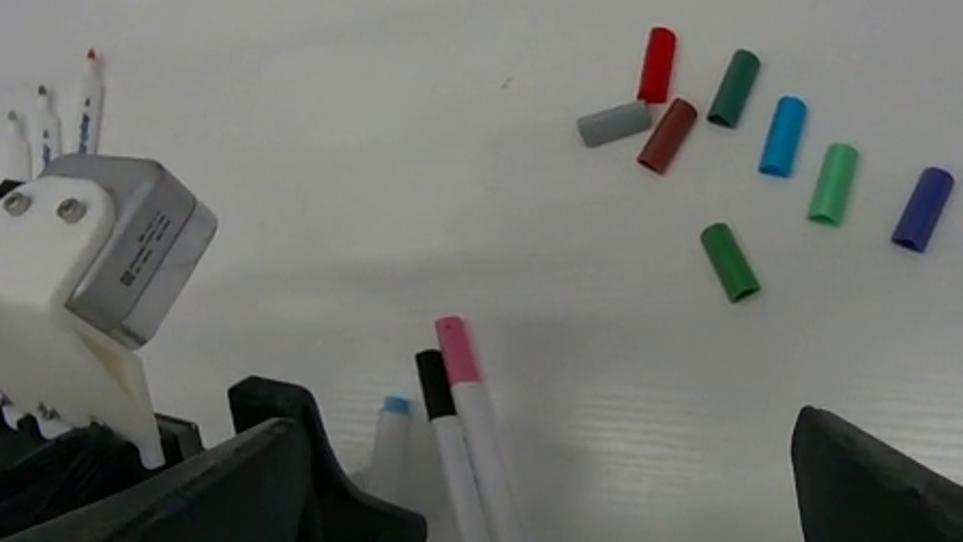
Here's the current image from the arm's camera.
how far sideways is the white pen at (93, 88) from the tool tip 0.26 metres left
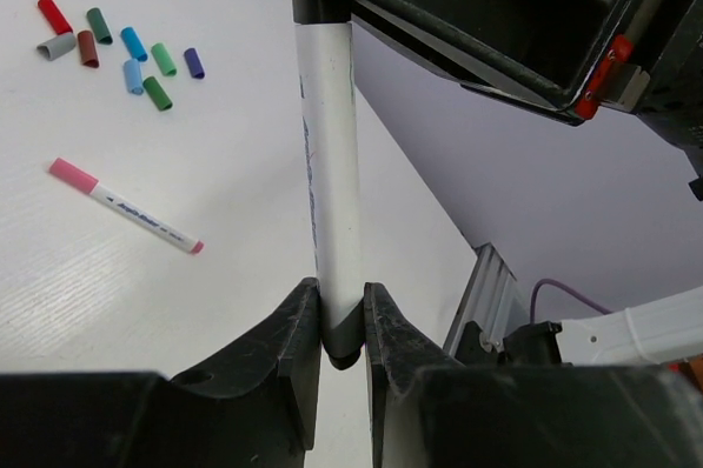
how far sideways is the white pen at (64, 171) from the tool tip 0.21 metres left
